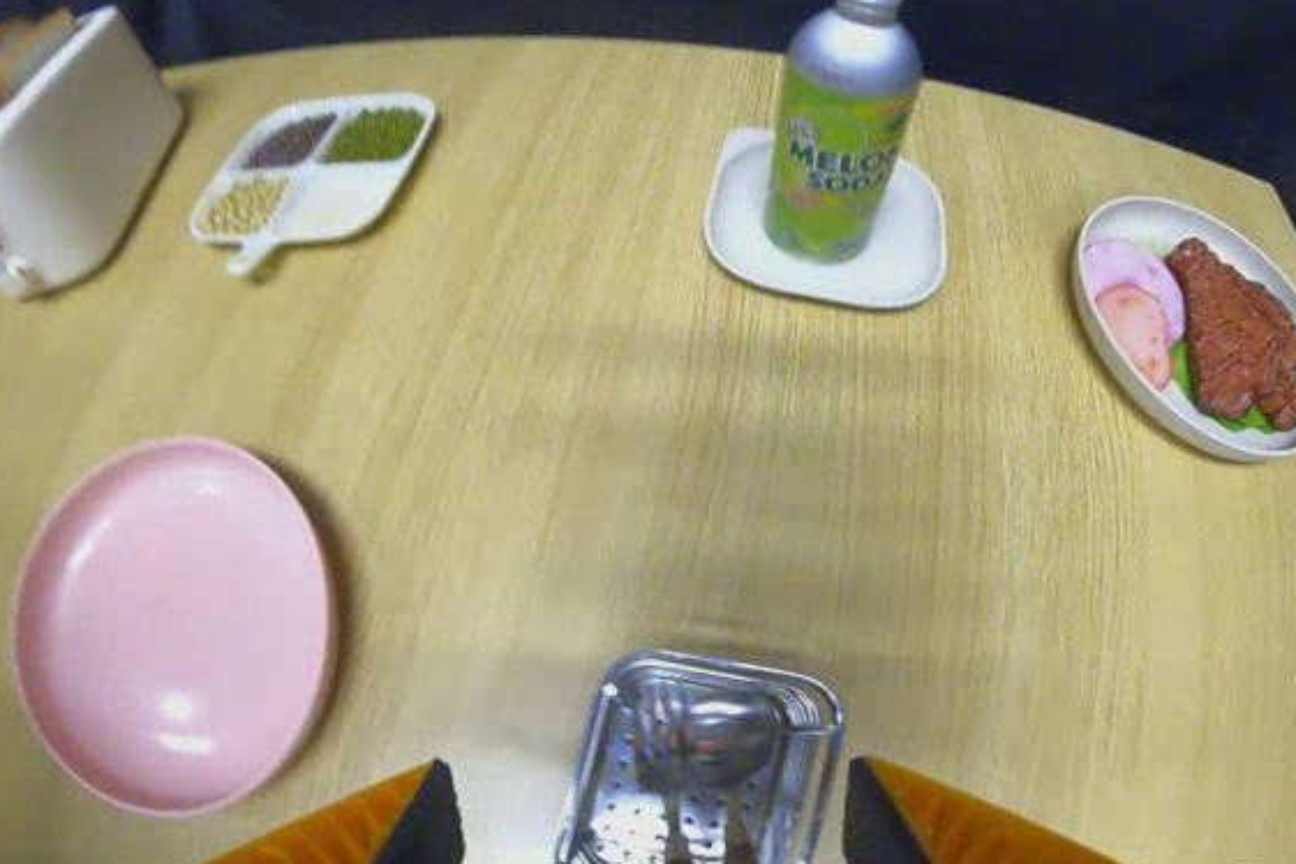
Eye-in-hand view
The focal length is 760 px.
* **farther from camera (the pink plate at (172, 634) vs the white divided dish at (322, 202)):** white divided dish
